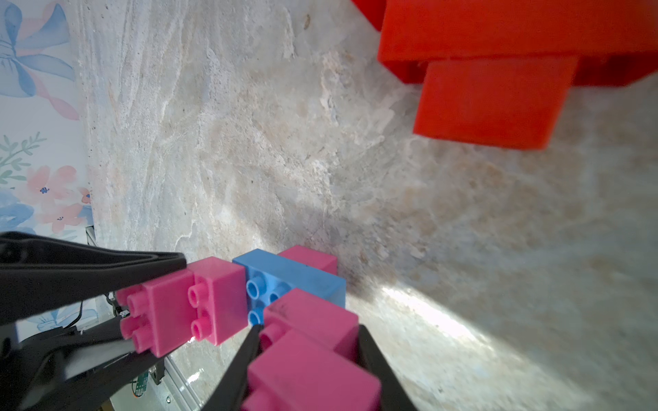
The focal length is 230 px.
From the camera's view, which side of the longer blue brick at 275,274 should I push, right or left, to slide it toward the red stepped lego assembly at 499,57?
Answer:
Left.
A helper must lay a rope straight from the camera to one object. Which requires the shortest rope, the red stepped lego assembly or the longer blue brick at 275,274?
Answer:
The red stepped lego assembly.
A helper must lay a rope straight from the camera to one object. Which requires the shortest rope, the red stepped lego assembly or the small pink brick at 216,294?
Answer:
The red stepped lego assembly.
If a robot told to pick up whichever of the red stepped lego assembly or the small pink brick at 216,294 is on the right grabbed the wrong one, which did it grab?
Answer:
The small pink brick.
